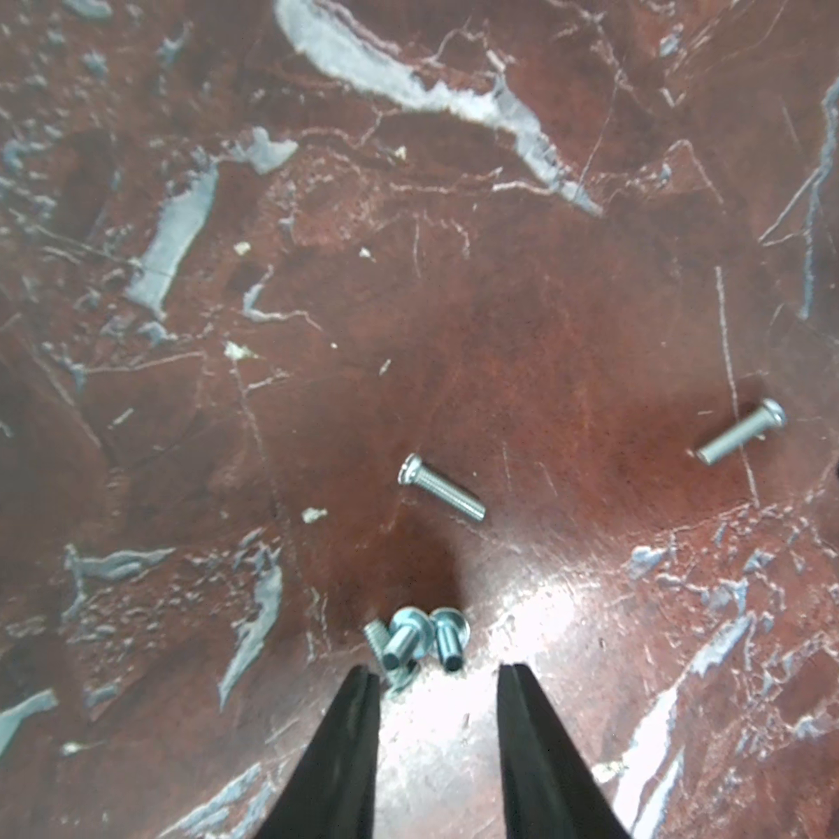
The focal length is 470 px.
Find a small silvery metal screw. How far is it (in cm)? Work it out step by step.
Position in the image: (417, 473)
Edges: (402, 465), (484, 506)
Size in pixels = sqrt((484 - 402)^2 + (506 - 465)^2) = 92 px
Real size: about 2.2 cm
Distance from the camera = focal length * real size / size in pixels = 470 * 2.2 / 92 = 11.2 cm
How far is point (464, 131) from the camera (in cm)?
11.3
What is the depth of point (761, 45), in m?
0.121
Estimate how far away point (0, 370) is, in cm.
10.4
